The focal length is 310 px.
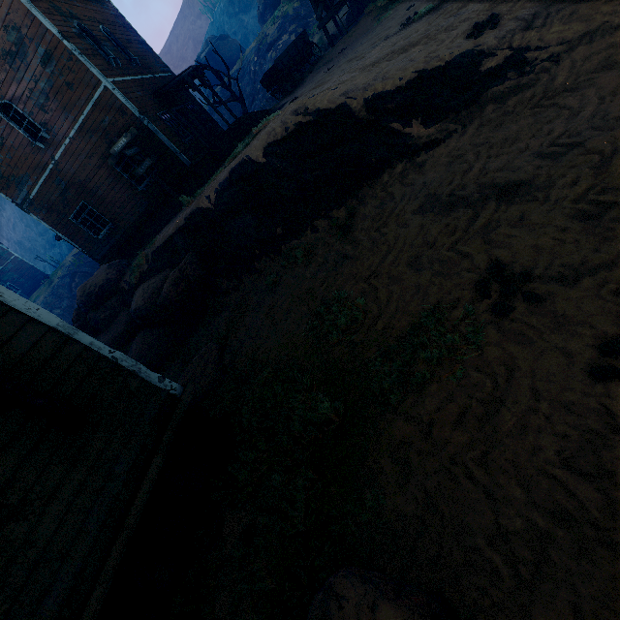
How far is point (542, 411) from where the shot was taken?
2.47 m

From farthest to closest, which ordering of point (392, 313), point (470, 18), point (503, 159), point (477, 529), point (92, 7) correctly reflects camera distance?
point (92, 7), point (470, 18), point (503, 159), point (392, 313), point (477, 529)

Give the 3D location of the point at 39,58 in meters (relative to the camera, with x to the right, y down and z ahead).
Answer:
(-10.24, -9.51, 11.73)

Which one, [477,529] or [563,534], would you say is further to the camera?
[477,529]

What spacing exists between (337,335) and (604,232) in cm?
321

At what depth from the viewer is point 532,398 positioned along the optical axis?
2.58m

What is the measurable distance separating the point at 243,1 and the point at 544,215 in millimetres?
71890

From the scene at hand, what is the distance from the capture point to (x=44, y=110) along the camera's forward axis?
12.8 meters

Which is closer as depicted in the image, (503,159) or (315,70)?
(503,159)

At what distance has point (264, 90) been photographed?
93.2ft

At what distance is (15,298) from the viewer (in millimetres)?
3660

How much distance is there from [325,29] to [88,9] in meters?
11.1

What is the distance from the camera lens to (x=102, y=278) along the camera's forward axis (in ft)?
42.5

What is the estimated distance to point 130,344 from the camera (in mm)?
11203

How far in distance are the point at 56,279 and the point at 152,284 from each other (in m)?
32.3

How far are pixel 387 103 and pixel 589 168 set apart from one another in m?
4.90

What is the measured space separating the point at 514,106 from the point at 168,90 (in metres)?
15.5

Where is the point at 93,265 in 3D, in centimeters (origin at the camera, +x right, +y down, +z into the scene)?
(-2311, -471, 3309)

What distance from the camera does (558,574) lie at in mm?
1901

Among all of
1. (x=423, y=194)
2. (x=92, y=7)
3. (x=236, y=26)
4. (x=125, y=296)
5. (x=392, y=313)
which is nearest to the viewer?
(x=392, y=313)

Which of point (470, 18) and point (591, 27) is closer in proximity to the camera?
point (591, 27)

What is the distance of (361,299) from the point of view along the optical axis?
4.95 meters

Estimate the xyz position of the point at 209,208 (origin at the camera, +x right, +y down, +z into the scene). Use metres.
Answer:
(-3.20, -3.23, 9.88)
